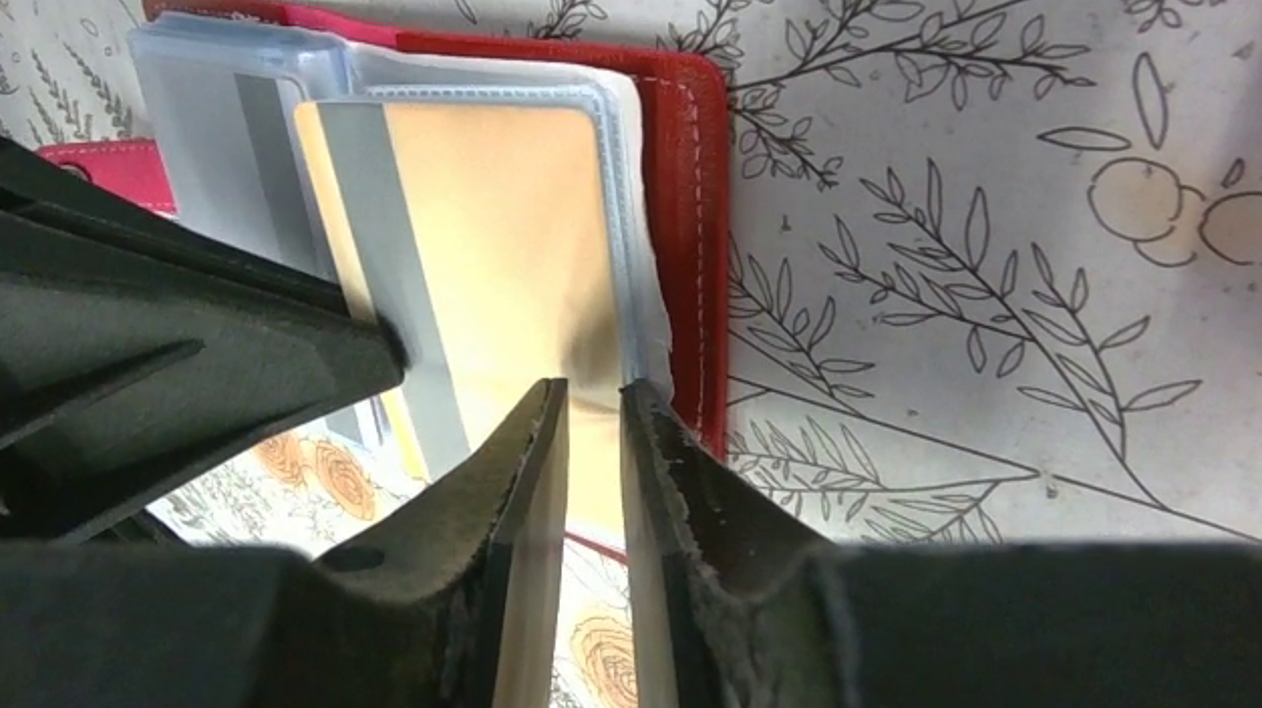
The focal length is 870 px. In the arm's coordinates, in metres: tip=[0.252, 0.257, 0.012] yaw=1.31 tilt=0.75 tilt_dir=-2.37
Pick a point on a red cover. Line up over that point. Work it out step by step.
Red cover: pixel (681, 87)
Going straight down, the gripper lands at: (596, 394)
Offset right in the picture: about 0.011 m
Offset up in the picture: about 0.055 m
Picture right, in the arm's axes = (cos(yaw), sin(yaw)) = (cos(1.31), sin(1.31)) = (0.258, 0.966)
Picture up, in the arm's axes = (-sin(yaw), cos(yaw)) = (-0.966, 0.258)
Move = offset right * picture right + offset up * picture up = 0.011 * (0.258, 0.966) + 0.055 * (-0.966, 0.258) = (-0.050, 0.025) m
Target = tip + move = (0.252, 0.257) + (-0.050, 0.025) = (0.202, 0.282) m
Length of the move = sqrt((-0.050)^2 + 0.025^2) = 0.056 m
Already lined up (within 0.02 m)? 0.056 >= 0.02, so no
